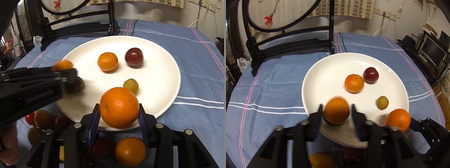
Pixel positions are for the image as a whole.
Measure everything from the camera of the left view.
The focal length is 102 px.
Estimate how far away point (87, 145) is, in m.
0.061
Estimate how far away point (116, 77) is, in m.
0.203
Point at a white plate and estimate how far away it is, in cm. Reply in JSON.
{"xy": [160, 70], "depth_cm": 20.3}
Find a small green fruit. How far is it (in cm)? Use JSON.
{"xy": [130, 86], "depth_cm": 15.6}
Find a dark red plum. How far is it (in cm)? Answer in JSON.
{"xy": [134, 57], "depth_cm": 19.8}
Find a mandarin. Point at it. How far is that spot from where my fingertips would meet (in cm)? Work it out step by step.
Where the fingertips would meet: pixel (119, 108), depth: about 12.9 cm
Mandarin: pixel (108, 61), depth: about 19.3 cm
Forward = object depth - fingertip depth = 19.3 - 12.9 = 6.4 cm
Right of the fingertips: about -2.2 cm
Down from the fingertips: about -7.3 cm
Total distance = sqrt(forward^2 + right^2 + down^2) = sqrt(6.4^2 + (-2.2)^2 + (-7.3)^2) = 10.0 cm
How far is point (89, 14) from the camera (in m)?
0.292
